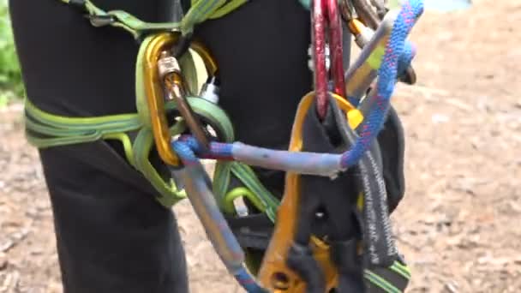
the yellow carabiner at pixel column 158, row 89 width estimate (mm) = 61
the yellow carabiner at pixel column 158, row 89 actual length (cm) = 10.8
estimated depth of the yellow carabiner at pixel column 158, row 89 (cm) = 117.5
